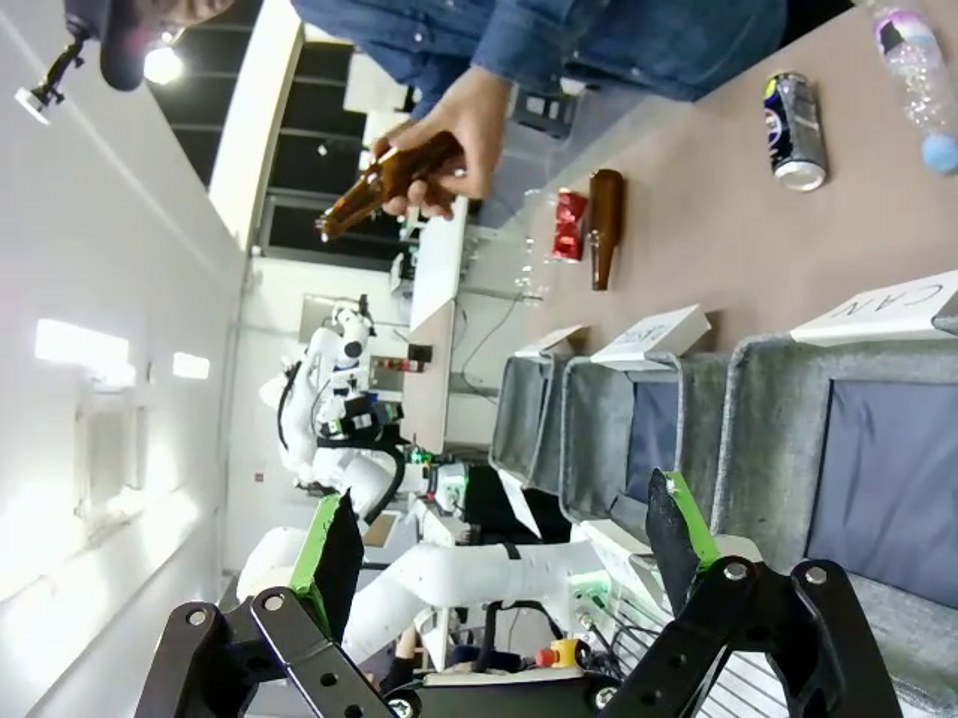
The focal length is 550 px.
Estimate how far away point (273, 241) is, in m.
5.181
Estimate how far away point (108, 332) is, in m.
2.613
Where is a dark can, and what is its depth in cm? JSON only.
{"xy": [794, 133], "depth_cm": 38.7}
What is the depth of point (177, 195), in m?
3.376
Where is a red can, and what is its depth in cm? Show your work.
Position in the image: (569, 225)
Edges: (566, 258), (573, 191)
Size in the image = sqrt((573 - 566)**2 + (258 - 191)**2) = 67 px
Actual size ~ 10.7 cm
Depth = focal length * actual size / size in the image = 550 * 10.7 / 67 = 87.8 cm
